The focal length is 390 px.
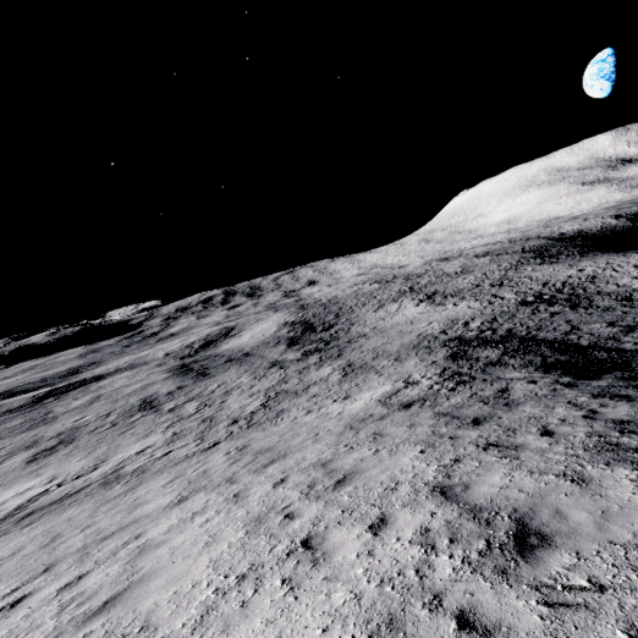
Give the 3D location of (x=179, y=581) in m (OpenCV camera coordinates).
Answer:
(-2.02, 3.80, 5.90)

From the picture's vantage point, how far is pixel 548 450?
6.62 metres

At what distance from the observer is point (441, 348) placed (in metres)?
27.4

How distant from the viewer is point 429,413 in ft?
40.3

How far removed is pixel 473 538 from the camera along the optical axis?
4523 mm

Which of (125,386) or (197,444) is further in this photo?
(125,386)

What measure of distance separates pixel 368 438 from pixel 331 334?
125 ft

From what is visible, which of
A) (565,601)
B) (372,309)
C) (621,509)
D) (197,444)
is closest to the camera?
(565,601)

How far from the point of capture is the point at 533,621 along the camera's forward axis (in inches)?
123

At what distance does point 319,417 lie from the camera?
657 inches

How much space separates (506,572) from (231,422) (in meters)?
18.9

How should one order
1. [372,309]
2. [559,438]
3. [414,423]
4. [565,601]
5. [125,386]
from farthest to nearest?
[372,309] > [125,386] > [414,423] > [559,438] > [565,601]

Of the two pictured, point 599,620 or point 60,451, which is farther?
point 60,451

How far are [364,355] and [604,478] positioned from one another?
26.7 metres

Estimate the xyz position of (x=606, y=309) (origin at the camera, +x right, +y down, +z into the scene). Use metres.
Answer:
(21.47, -0.68, 28.63)

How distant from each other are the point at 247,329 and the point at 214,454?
56862mm

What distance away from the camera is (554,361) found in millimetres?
17576

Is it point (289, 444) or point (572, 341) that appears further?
point (572, 341)

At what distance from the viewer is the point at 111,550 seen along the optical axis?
8.45 meters

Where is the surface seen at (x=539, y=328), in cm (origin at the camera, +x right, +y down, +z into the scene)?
(1566, 65, 2740)

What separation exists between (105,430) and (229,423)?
13205 mm

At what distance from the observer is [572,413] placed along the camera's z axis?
8.59 m

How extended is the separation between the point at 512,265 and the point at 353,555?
65.5 meters
